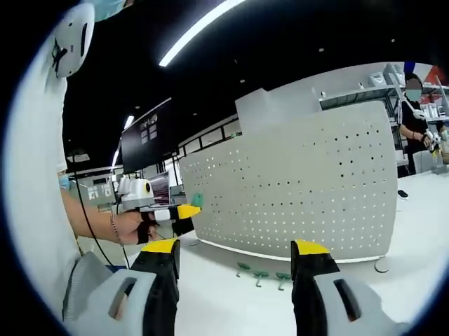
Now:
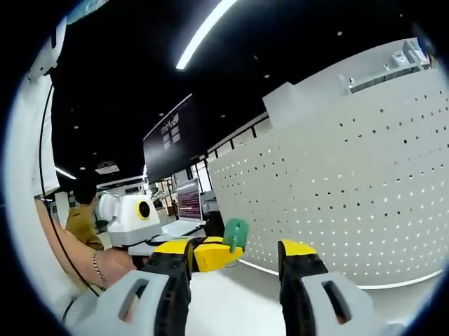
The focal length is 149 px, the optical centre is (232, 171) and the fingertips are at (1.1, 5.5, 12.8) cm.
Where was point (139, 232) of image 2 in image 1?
[146, 200]
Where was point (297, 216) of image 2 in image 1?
[257, 210]
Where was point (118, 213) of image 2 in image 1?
[133, 188]
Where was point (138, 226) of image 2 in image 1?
[145, 196]
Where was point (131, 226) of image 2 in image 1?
[142, 196]
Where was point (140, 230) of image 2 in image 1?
[146, 199]
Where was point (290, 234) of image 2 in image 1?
[250, 224]
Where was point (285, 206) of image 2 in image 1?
[247, 201]
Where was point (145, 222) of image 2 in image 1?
[148, 195]
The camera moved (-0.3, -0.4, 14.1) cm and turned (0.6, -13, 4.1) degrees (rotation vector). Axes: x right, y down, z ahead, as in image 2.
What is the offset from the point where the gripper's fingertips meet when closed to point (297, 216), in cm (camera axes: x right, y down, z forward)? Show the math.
Match in image 1: (257, 210)
Lens distortion: too large to triangulate
Estimated depth ~ 27.1 cm
Right of the camera ~ 13.0 cm
Down from the camera ~ 9.1 cm
From the fingertips = (right, down, depth) - fingertips = (13.0, 9.1, 27.1) - (1.1, 5.5, 12.8) = (11.9, 3.6, 14.3) cm
Between the fingers? no
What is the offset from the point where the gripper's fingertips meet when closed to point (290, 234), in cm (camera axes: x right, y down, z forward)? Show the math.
Match in image 1: (250, 224)
Lens distortion: too large to triangulate
Estimated depth ~ 29.0 cm
Right of the camera ~ 12.7 cm
Down from the camera ~ 13.9 cm
From the fingertips = (right, down, depth) - fingertips = (12.7, 13.9, 29.0) - (1.1, 5.5, 12.8) = (11.6, 8.4, 16.2) cm
Between the fingers? no
